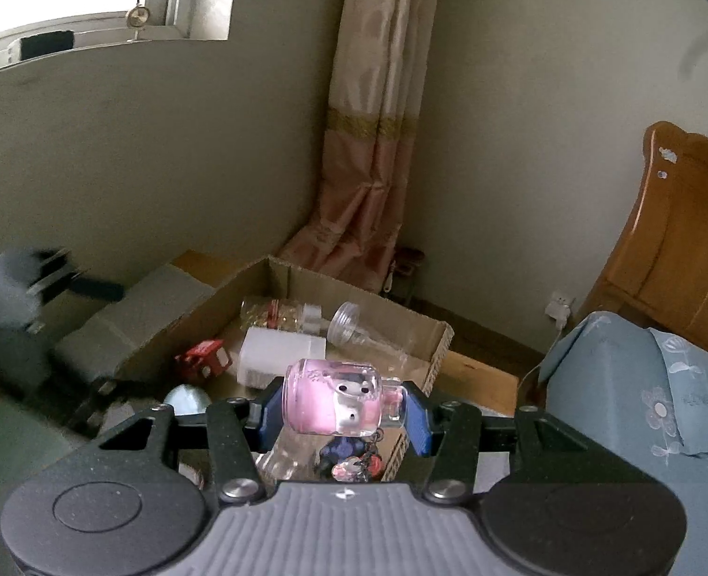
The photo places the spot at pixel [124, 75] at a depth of 0.338 m.
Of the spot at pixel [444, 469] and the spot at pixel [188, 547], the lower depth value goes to the spot at pixel [188, 547].
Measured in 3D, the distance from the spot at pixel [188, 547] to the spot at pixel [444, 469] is 0.049 m.
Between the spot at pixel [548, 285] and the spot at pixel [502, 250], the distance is 0.208 m.
